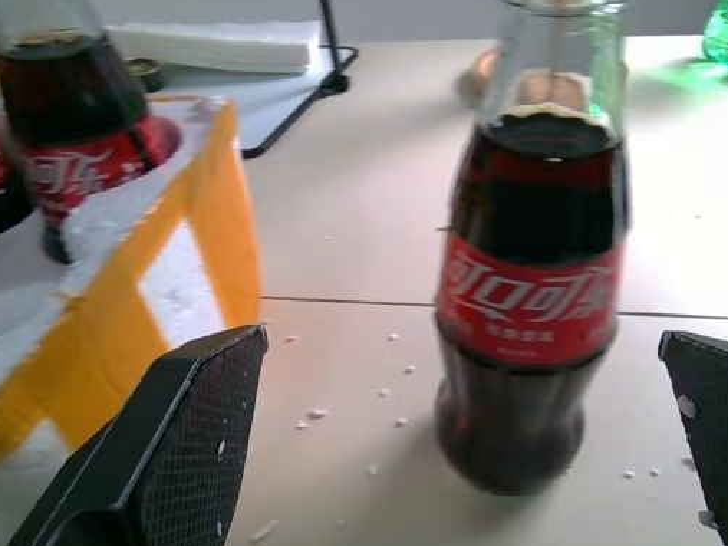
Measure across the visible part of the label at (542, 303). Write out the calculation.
Actual size ≈ 5.0 cm
Edges: (438, 296), (614, 309)
Apparent size = √((614 - 438)² + (309 - 296)²) = 176 px
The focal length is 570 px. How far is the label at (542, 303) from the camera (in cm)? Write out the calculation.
Distance from the camera = focal length × actual size / apparent size = 570 × 5.0 / 176 = 16.2 cm
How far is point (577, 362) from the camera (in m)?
0.163
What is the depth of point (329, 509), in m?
0.210
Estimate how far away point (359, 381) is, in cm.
25.0
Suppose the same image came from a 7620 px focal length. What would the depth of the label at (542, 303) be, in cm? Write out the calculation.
Distance from the camera = focal length × actual size / apparent size = 7620 × 5.0 / 176 = 216.5 cm
